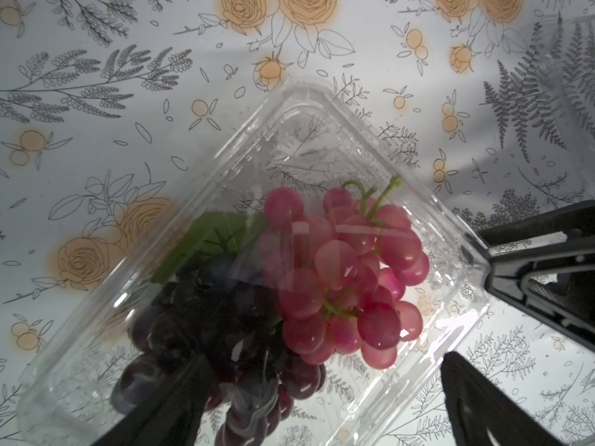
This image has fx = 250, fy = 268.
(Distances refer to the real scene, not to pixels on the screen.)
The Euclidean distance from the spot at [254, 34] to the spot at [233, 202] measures 9.8 centimeters.
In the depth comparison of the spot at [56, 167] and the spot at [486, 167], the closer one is the spot at [56, 167].
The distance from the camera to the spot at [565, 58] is 18.0 centimeters.
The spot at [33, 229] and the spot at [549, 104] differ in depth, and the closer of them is the spot at [33, 229].
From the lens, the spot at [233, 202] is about 16.6 centimeters away.
